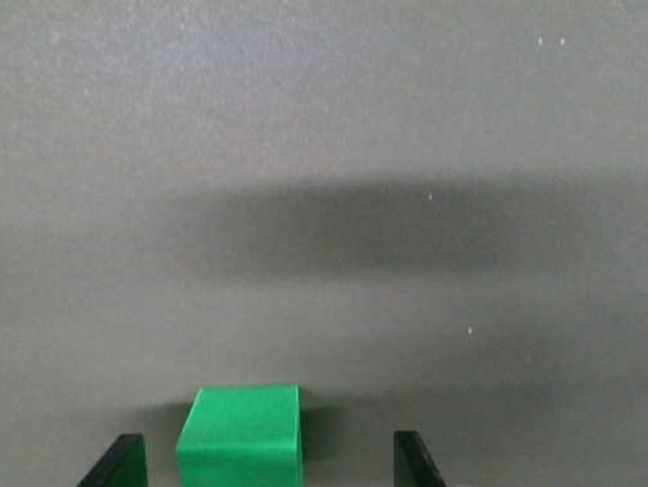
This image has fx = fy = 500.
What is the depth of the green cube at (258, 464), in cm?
13.8
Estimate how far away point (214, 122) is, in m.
0.14
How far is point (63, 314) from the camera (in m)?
0.15
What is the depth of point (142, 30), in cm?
13.3
